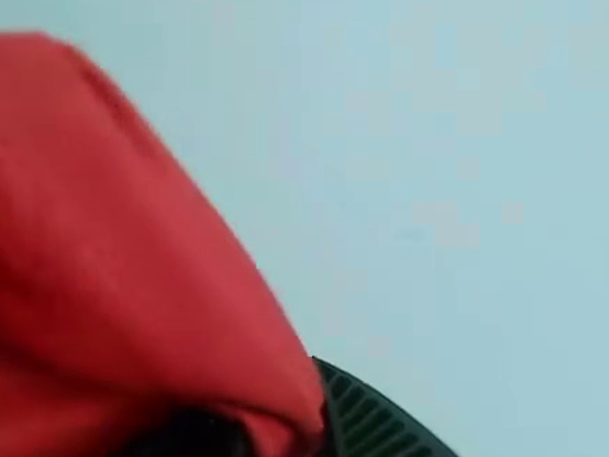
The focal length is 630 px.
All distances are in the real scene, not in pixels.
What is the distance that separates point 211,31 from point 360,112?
2.08 inches

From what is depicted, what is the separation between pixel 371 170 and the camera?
8.31 inches

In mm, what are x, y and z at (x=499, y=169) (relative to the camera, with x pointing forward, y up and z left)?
(208, 20, -65)

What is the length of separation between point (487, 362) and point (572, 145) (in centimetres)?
8.4

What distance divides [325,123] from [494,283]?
8.3 centimetres

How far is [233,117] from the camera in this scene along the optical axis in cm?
20.9

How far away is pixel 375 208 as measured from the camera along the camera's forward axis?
0.215 m

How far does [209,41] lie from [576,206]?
13.3 centimetres

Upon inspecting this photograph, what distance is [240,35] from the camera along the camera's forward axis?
0.653 feet

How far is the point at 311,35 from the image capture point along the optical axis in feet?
0.650

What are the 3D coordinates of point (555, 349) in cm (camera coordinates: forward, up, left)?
(22.8, -4.5, -9.3)

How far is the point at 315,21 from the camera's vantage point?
0.646 feet

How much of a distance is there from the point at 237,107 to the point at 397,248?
2.86 inches

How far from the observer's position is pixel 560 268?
218mm

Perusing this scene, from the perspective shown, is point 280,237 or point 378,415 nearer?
point 378,415

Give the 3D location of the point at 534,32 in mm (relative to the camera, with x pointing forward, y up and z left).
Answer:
(202, 63, -74)

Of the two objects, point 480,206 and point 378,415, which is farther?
point 480,206

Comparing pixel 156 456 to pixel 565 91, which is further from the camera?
pixel 565 91

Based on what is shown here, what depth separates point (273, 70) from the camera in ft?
0.664

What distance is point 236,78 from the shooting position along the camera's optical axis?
204 mm

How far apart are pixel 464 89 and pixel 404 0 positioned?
34mm
